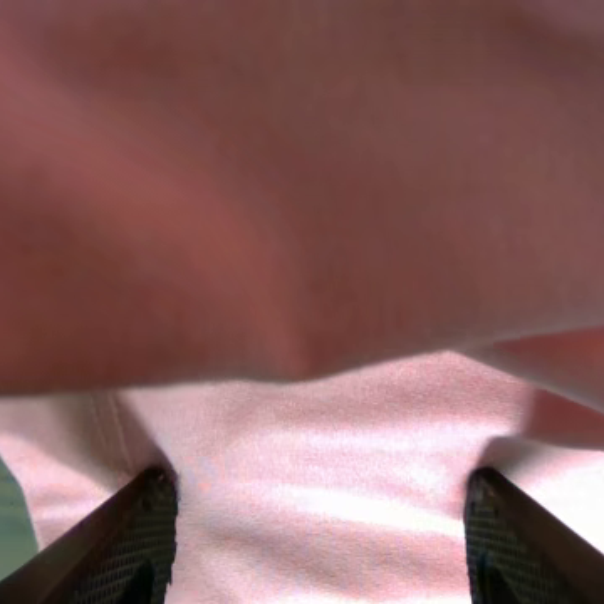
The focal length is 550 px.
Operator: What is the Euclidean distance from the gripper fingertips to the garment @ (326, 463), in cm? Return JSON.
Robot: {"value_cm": 0.7}
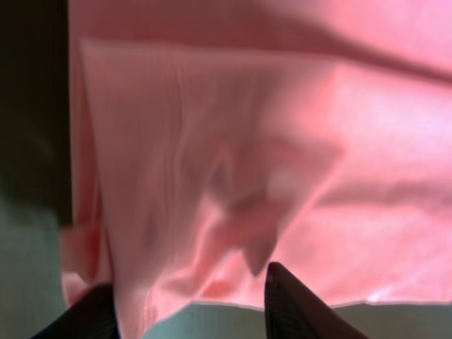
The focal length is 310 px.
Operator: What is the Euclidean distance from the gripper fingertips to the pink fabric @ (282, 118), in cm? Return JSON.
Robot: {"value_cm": 5.8}
